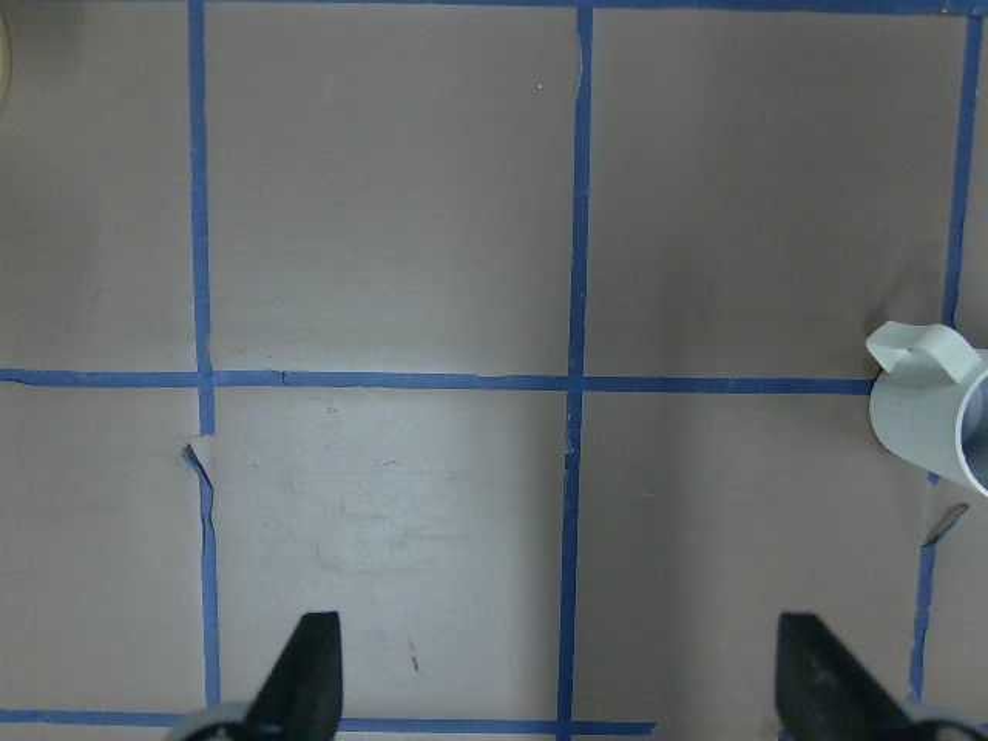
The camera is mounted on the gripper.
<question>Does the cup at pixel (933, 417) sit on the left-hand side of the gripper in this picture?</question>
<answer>nope</answer>
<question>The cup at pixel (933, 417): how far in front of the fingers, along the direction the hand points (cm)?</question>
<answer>approximately 23.4 centimeters</answer>
